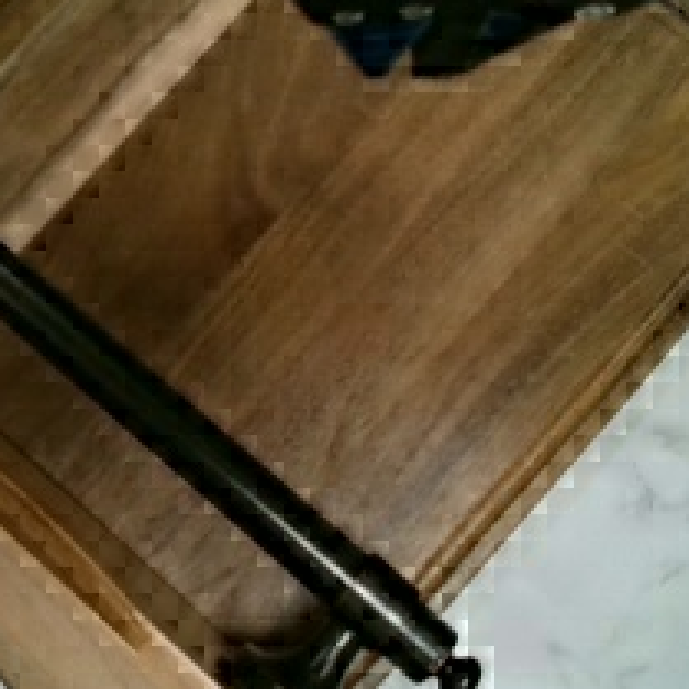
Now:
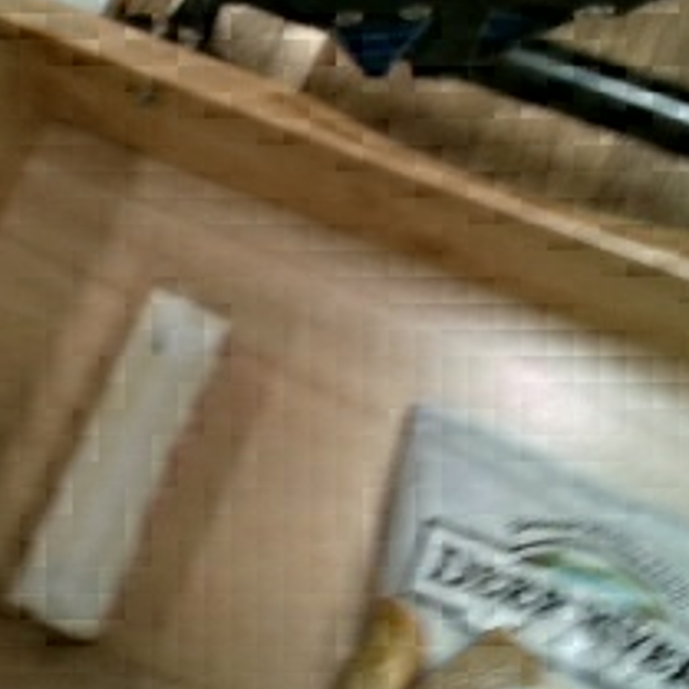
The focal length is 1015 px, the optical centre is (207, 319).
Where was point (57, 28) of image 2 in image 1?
out of view
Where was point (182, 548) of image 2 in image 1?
out of view
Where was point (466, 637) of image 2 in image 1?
out of view
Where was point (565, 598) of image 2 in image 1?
out of view
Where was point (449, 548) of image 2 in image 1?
out of view
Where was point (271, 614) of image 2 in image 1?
out of view
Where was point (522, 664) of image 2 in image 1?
out of view
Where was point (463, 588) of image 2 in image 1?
out of view
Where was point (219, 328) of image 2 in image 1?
out of view
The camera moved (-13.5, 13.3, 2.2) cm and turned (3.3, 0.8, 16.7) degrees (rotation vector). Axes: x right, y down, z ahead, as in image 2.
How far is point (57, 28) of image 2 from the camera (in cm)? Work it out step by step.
Match in image 1: out of view, so can't triangulate
Estimated depth ≈ 31.7 cm
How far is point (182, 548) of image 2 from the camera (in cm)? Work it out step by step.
Match in image 1: out of view, so can't triangulate
Estimated depth ≈ 36.3 cm
